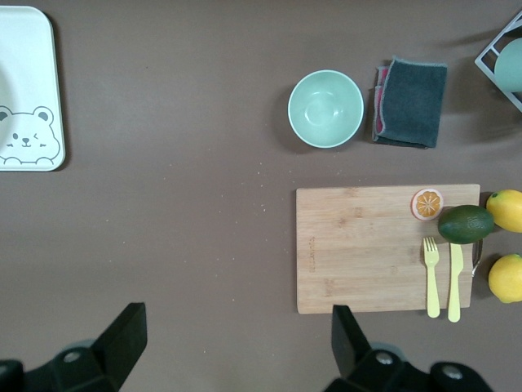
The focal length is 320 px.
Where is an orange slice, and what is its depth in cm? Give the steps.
Pixel: (428, 204)
Endpoints: (410, 204), (443, 204)
Apparent size = 443 − 410 = 33 px
Actual size ≈ 5.9 cm
Distance from the camera = focal length × actual size / apparent size = 320 × 5.9 / 33 = 57.2 cm
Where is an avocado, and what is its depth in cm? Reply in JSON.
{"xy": [465, 224], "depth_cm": 51.1}
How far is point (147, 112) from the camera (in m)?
0.55
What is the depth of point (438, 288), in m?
0.59
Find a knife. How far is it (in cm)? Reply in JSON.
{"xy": [455, 282], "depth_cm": 58.2}
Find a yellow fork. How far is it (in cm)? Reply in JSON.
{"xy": [431, 273], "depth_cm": 57.9}
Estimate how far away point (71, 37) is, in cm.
52.8
